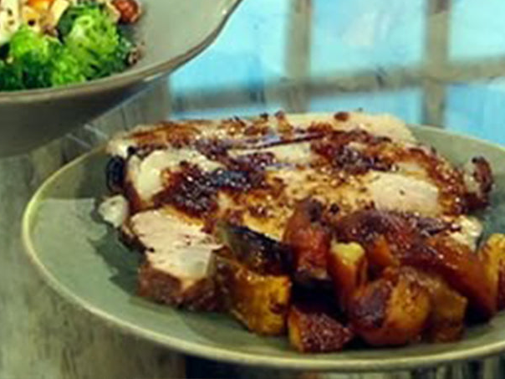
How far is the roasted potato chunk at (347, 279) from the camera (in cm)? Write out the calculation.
Endpoints: (340, 242), (345, 309)
Real span ≈ 3.6 cm
Apparent span = √((345 - 340)² + (309 - 242)²) = 67 px
Focal length ≈ 2520 px
Distance = focal length × real span / apparent span = 2520 × 3.6 / 67 = 135.4 cm
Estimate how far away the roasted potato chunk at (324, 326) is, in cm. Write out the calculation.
Endpoints: (286, 320), (354, 336)
Real span ≈ 3.6 cm
Apparent span = √((354 - 286)² + (336 - 320)²) = 70 px
Distance = focal length × real span / apparent span = 2520 × 3.6 / 70 = 129.6 cm
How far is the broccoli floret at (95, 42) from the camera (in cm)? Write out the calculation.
Endpoints: (93, 4), (93, 79)
Real span ≈ 4.6 cm
Apparent span = 79 - 4 = 75 px
Distance = focal length × real span / apparent span = 2520 × 4.6 / 75 = 154.6 cm
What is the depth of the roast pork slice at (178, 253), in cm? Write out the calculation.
Endpoints: (170, 209), (171, 306)
Real span ≈ 5.3 cm
Apparent span = √((171 - 170)² + (306 - 209)²) = 97 px
Distance = focal length × real span / apparent span = 2520 × 5.3 / 97 = 137.7 cm
